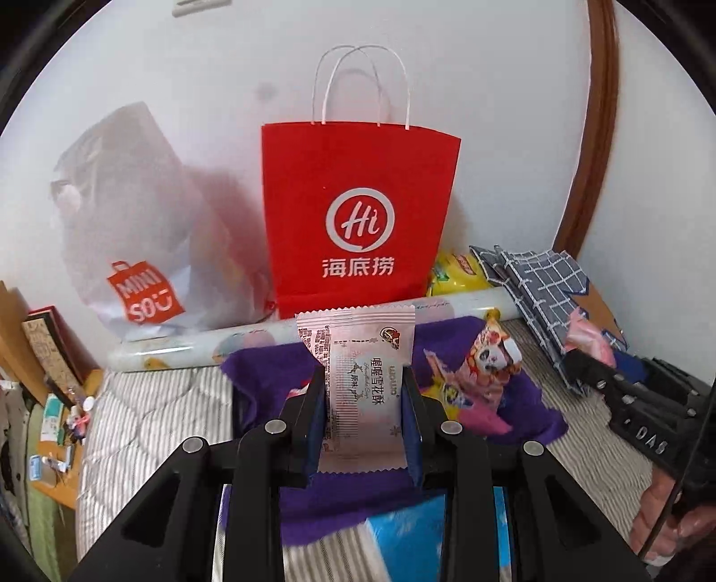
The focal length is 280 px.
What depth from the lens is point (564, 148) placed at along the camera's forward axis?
42.3cm

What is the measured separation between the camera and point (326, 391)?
11.2 cm

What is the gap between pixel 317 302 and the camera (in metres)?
0.38

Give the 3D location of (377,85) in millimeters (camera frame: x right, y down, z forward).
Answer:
(20, -313, 302)

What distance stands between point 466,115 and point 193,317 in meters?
0.51

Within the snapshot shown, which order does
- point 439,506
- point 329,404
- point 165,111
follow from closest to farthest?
1. point 329,404
2. point 439,506
3. point 165,111

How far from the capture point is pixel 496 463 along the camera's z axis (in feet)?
0.21

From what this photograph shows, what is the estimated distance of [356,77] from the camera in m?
0.29

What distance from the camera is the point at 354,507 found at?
20.0cm

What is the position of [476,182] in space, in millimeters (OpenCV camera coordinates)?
(211, -226, 445)

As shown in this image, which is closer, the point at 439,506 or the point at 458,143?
the point at 439,506

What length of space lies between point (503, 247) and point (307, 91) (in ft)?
1.65

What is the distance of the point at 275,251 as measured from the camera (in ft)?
1.05

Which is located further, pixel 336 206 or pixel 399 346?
pixel 336 206

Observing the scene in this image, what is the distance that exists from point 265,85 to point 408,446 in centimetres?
41.2

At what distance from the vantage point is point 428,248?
365mm

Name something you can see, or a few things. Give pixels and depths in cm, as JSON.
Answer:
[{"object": "red bag", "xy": [358, 215], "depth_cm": 31.6}]

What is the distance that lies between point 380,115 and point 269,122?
0.16m
